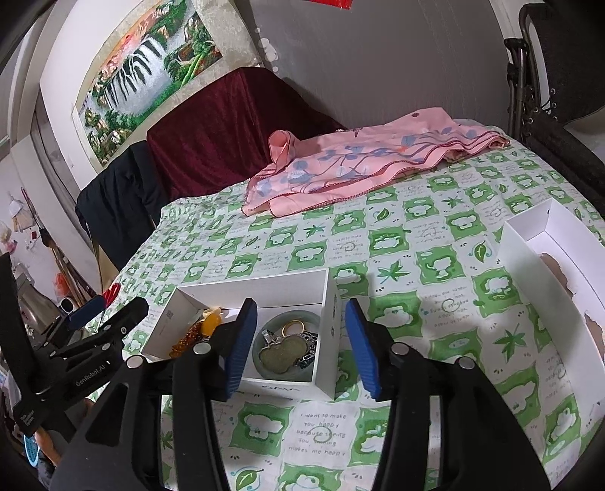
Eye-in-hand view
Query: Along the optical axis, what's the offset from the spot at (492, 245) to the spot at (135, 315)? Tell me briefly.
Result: -2.9 cm.
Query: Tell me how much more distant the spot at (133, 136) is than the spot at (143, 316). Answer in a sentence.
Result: Depth difference is 59.9 cm.
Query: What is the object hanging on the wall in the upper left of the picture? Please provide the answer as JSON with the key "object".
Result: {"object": "picture of a landscape with greenery"}
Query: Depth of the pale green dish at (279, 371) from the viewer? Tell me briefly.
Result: Close to 16.8 cm.
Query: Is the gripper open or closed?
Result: The gripper is open.
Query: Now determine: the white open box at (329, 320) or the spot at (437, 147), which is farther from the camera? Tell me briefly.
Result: the spot at (437, 147)
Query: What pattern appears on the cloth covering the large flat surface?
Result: The cloth is white with green squares bearing white cartoon animal figures, along with green leaf motifs.
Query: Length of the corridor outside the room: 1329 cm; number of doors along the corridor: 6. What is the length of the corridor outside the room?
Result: 1329 cm
